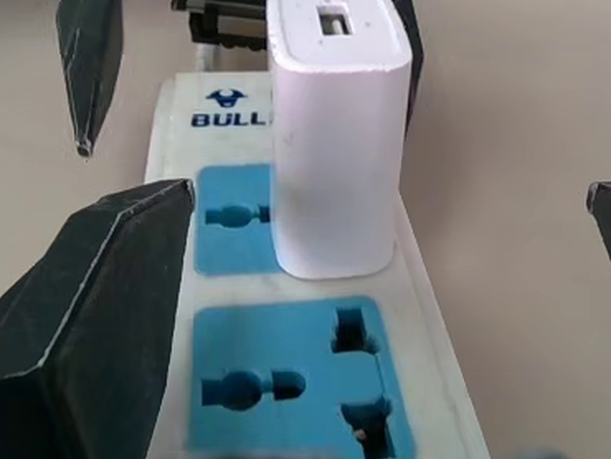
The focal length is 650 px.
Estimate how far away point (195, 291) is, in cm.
12.5
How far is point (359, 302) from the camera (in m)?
0.125
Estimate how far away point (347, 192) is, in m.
0.121
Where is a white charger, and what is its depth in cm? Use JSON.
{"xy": [339, 47], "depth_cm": 11.5}
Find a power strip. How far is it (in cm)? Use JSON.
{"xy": [339, 369], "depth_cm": 11.4}
